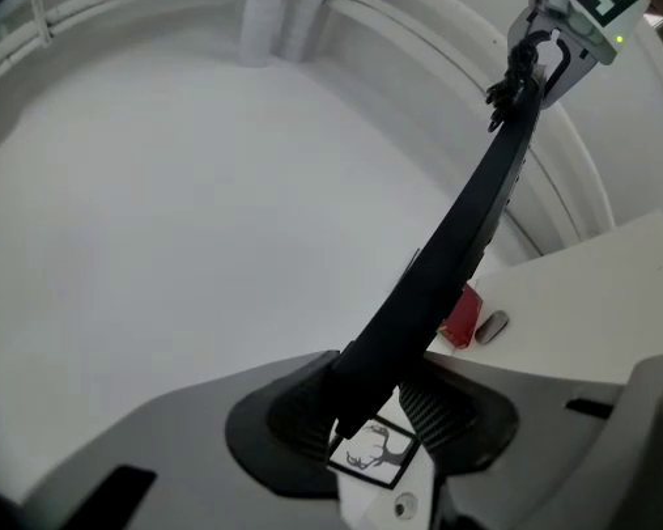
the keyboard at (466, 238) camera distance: 8.5cm
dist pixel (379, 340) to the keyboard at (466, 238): 6.7cm
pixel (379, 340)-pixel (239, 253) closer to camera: Pixel (379, 340)
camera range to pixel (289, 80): 62.1cm
